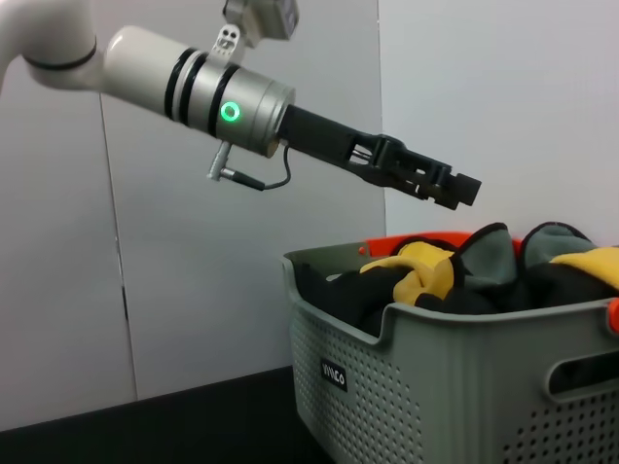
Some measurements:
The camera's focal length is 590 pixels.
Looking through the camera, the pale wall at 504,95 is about 0.665 m away.
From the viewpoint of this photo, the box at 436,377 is 0.389 m away.
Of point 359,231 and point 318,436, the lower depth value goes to point 318,436.
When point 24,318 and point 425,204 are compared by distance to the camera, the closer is point 24,318.
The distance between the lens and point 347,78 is 0.846 m.
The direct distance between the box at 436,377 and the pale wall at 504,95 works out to 0.396 m.
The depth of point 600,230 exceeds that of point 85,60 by 0.156 m.
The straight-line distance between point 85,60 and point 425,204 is 0.510 m.
